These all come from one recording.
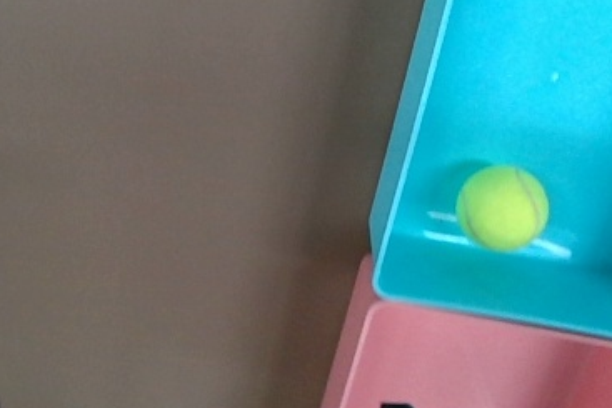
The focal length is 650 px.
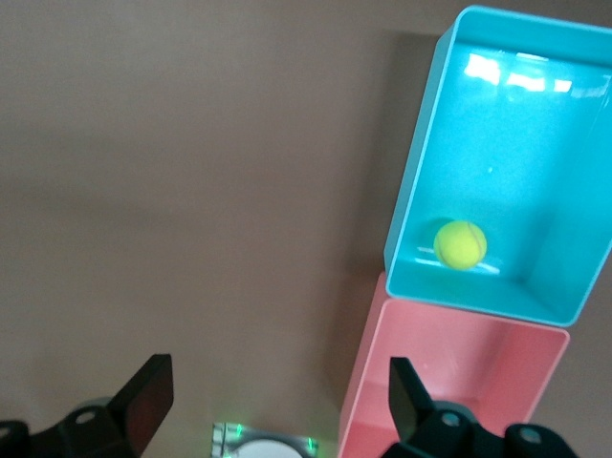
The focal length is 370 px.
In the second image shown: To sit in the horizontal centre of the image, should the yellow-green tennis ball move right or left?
Left
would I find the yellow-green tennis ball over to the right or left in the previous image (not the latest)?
Right
